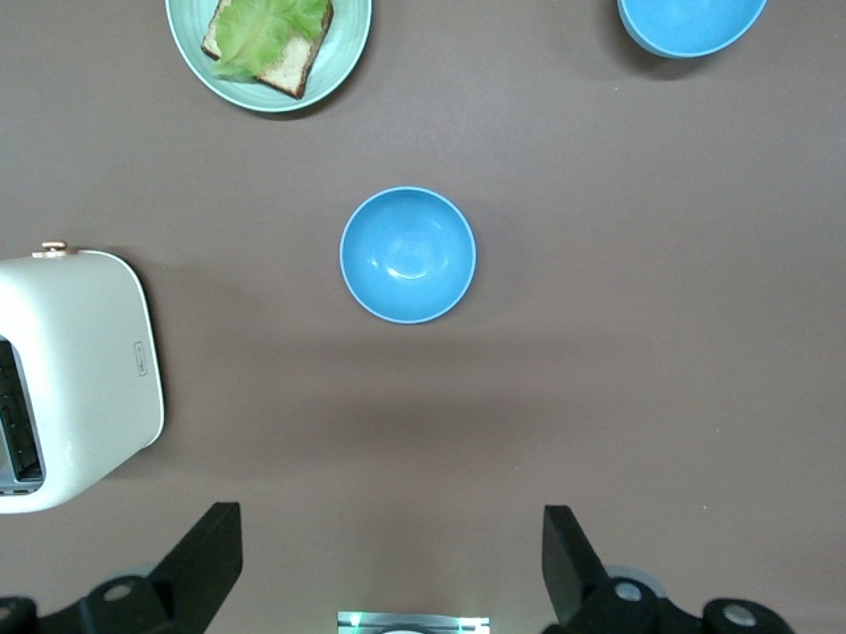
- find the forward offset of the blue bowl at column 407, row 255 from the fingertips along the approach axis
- 391 millimeters
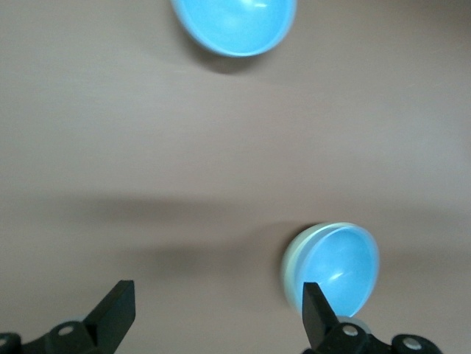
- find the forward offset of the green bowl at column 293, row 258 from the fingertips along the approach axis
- 216 millimeters
